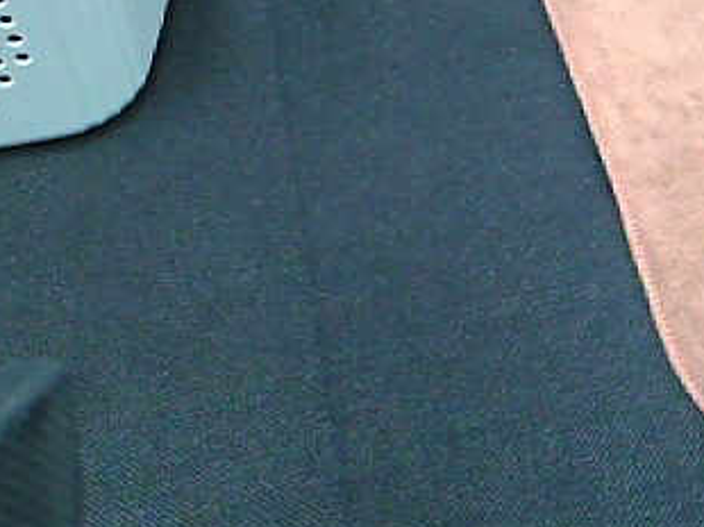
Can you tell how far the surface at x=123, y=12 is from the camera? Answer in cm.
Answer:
42.9 cm
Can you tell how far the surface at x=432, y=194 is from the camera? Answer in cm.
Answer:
43.9 cm
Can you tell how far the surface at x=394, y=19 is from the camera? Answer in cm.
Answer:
49.5 cm
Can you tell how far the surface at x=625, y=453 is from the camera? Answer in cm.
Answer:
37.5 cm
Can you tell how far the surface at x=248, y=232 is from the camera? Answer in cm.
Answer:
43.5 cm
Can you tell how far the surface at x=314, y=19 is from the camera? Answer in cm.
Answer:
49.8 cm
